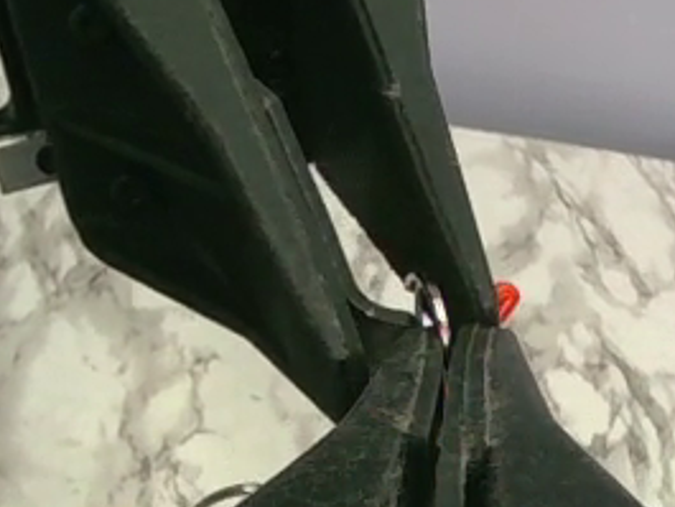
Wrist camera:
(1) What is the Euclidean distance between the surface at column 673, row 131 and the surface at column 230, row 317?
Solution: 861 mm
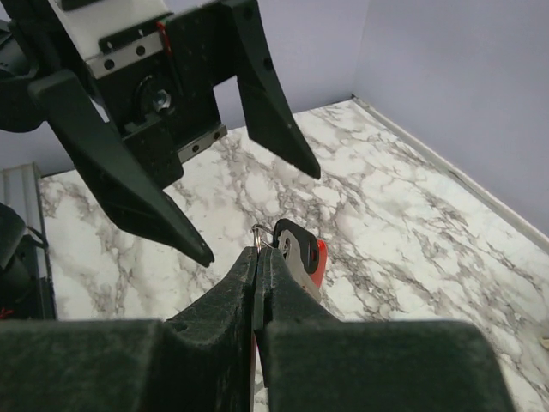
(2) What is the Euclidean distance between the surface at column 515, row 85 and the surface at column 171, row 29?
Solution: 591 mm
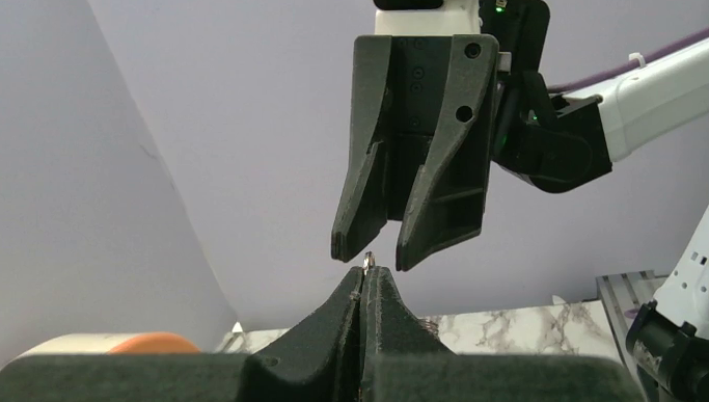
(3) What is the Euclidean distance between the surface at column 15, row 232 and the surface at column 617, row 350?
Solution: 833 mm
